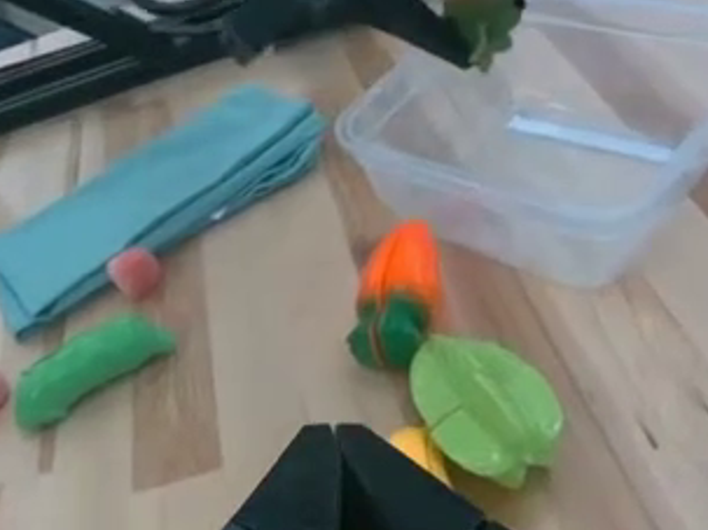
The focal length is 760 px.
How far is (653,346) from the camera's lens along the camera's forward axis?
0.355m

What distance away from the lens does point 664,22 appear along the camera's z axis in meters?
0.428

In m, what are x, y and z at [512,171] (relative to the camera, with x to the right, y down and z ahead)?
(0.091, -0.053, 0.461)

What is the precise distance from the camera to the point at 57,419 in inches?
15.14

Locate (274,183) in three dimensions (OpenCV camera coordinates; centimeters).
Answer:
(-5.2, -5.2, 49.2)

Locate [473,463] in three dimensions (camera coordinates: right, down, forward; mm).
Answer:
(45, 77, 296)

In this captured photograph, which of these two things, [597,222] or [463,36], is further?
[463,36]

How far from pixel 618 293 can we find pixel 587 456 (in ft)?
0.306

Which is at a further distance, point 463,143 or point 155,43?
point 155,43

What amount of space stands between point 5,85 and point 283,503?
2.249ft

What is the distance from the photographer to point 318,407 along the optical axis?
1.197 feet

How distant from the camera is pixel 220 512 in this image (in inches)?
13.06

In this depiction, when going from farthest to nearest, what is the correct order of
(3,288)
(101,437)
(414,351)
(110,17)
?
(110,17), (3,288), (101,437), (414,351)

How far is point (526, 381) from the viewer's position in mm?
313

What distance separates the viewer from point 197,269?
45.7 cm

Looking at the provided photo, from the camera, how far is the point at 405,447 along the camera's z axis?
308 mm

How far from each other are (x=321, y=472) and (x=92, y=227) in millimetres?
430

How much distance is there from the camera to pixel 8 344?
44.1 cm

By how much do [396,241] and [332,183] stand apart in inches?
4.50

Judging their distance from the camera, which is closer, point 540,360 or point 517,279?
point 540,360

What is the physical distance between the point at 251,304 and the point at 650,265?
0.206 metres

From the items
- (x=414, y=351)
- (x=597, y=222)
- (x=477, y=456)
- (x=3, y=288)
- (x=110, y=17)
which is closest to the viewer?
(x=477, y=456)

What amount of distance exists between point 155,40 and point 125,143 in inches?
3.95
